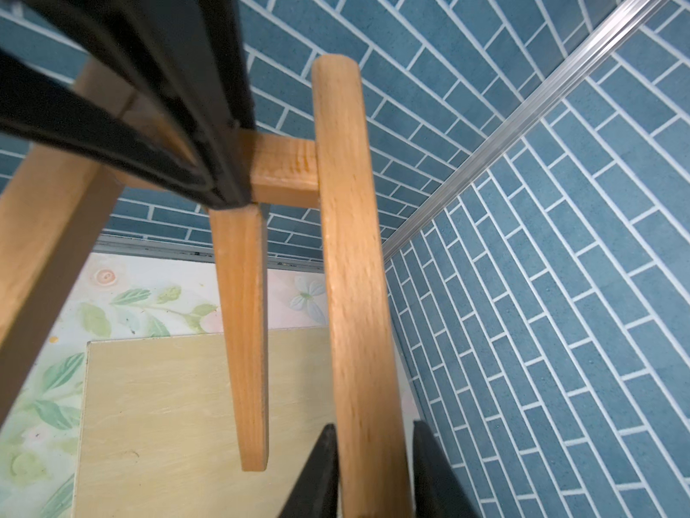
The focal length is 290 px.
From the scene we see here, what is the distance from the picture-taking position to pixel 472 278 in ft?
2.134

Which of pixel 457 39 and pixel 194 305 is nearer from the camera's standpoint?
pixel 457 39

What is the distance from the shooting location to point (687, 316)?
14.59 inches

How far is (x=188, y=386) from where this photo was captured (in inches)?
17.46

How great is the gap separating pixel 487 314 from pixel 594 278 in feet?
0.667

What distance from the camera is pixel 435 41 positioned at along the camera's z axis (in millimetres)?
391

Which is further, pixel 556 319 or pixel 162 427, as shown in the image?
pixel 556 319

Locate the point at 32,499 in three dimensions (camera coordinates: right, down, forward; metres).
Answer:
(-0.319, 0.229, 0.316)

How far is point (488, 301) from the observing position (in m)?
0.614

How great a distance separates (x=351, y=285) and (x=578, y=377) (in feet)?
1.898

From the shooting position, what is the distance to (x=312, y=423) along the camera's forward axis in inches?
20.34

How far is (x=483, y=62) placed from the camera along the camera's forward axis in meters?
0.433

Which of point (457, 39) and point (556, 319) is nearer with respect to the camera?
point (457, 39)

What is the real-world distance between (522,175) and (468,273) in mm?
223

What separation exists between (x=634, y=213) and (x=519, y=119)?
24.2 cm

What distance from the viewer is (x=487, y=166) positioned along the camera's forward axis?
1.959ft

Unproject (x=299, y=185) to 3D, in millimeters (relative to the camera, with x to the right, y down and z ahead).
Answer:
(-15, -22, 99)
